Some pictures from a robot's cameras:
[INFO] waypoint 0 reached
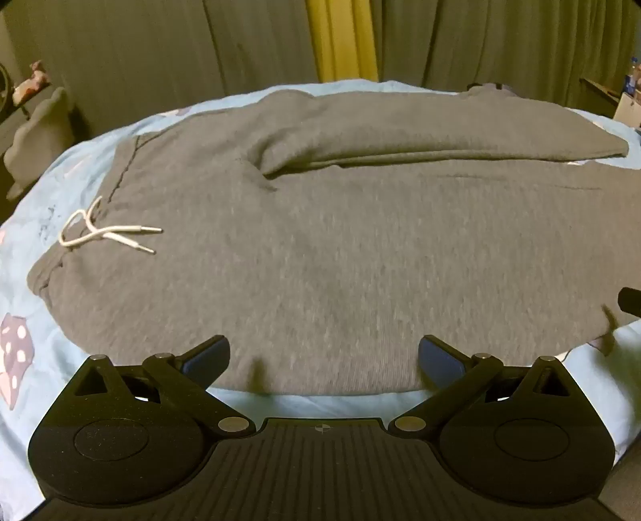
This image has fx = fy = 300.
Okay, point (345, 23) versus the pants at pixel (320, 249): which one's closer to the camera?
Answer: The pants at pixel (320, 249)
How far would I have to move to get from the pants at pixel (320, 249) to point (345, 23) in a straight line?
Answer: 1138 millimeters
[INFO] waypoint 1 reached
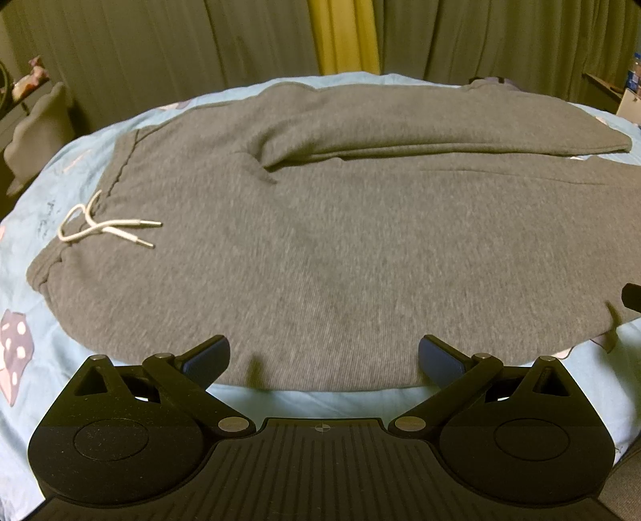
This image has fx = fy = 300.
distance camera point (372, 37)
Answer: 929 millimeters
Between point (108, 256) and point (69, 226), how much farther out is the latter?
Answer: 44 millimeters
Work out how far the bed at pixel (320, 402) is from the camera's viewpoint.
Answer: 159 millimeters
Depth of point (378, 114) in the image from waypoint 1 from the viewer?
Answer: 324 millimeters
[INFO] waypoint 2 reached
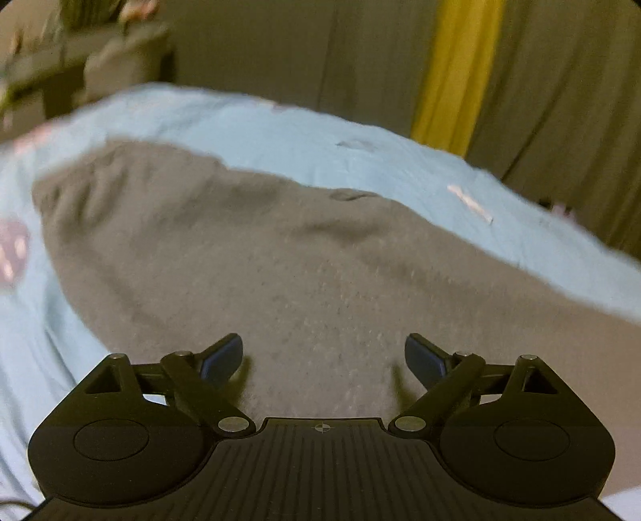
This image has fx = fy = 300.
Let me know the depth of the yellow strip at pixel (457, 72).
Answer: 877 millimeters
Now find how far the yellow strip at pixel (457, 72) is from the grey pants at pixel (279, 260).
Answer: 1118 millimeters
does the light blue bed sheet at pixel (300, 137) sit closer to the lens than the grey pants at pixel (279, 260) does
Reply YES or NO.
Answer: NO
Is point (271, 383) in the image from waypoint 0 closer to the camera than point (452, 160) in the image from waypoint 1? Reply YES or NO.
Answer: YES
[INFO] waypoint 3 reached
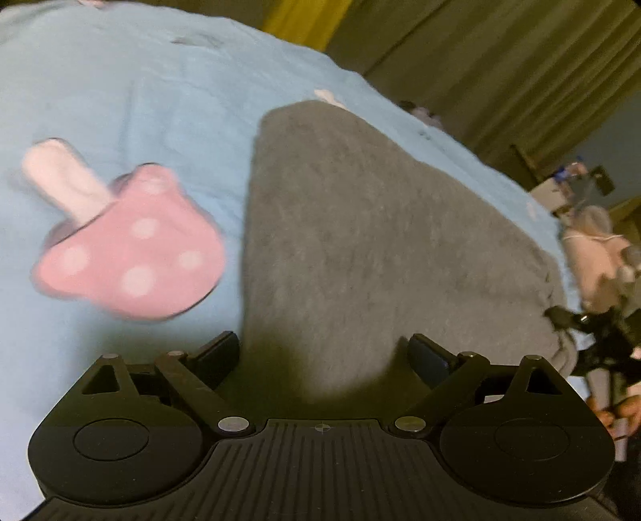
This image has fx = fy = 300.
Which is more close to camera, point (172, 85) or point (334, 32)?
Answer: Point (172, 85)
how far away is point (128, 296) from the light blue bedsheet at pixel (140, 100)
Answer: 151 millimeters
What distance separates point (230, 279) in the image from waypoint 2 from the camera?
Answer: 190 millimeters
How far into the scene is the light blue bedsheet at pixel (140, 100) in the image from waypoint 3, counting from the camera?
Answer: 166 millimeters
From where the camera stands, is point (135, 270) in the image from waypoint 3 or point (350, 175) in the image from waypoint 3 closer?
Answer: Point (135, 270) in the image from waypoint 3
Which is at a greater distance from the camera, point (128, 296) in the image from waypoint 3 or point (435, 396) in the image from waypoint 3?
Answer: Point (128, 296) in the image from waypoint 3
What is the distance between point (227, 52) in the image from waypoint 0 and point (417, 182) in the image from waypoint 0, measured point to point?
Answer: 1231 millimeters
